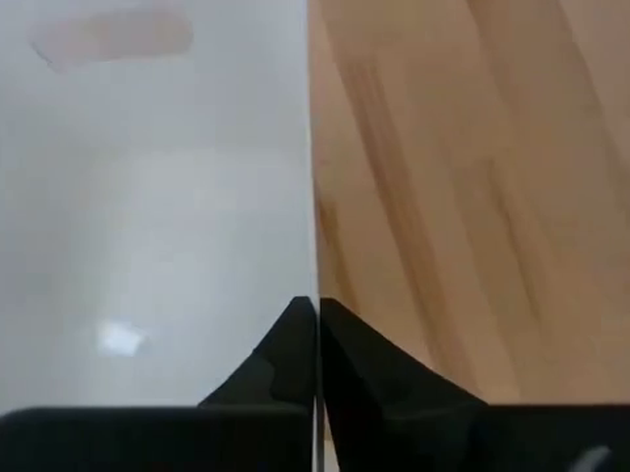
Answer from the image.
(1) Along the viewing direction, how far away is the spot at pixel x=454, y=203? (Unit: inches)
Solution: 11.6 inches
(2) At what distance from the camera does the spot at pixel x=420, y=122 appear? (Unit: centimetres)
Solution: 30.2 centimetres
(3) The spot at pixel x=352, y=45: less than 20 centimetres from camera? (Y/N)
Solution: N
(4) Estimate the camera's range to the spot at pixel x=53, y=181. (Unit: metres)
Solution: 0.171 metres
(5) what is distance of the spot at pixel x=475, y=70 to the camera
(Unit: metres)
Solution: 0.290 metres
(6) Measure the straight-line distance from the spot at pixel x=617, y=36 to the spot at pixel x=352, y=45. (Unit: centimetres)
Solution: 16.1 centimetres
